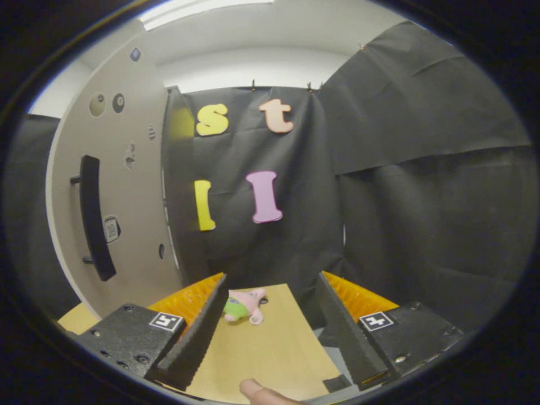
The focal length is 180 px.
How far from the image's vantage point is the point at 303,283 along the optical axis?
99.0 cm

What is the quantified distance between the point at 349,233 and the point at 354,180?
0.327 meters

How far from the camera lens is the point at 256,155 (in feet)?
3.185

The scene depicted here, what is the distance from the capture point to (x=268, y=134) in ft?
3.203

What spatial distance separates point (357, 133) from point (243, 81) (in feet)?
2.842

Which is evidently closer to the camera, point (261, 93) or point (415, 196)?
point (415, 196)

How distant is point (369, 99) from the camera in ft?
1.963

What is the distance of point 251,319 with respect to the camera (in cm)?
53.6

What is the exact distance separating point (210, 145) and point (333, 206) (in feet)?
2.581

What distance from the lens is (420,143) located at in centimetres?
42.3

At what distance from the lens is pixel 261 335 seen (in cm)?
45.8

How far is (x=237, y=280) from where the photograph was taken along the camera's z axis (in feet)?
3.120

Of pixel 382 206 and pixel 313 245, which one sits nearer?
pixel 382 206

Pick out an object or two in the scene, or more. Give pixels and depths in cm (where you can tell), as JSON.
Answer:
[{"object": "light wooden table", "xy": [265, 360]}, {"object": "dark vertical handle", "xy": [93, 216]}, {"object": "small pink toy", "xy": [246, 307], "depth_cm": 56.0}]

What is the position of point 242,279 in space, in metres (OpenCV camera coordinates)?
(-0.156, 0.498, 0.955)

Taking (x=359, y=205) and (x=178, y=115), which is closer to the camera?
(x=178, y=115)

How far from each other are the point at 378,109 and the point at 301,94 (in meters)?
0.626

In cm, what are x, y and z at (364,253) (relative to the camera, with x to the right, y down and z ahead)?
(46.6, 28.2, 78.9)
